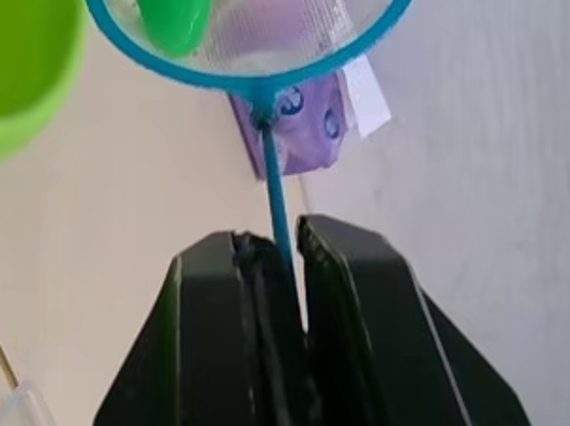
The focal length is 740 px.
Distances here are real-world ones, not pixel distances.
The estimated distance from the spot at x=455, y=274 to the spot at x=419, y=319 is 581 mm.
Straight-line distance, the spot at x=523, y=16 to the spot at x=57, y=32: 444 mm.
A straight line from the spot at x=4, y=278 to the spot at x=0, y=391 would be 41 mm long.
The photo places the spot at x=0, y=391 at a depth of 252 mm.
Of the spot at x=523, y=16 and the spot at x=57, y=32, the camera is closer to the spot at x=57, y=32.
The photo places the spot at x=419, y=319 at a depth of 68 mm.
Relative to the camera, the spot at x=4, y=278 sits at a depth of 260 mm.
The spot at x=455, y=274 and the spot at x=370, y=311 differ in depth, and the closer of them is the spot at x=370, y=311.
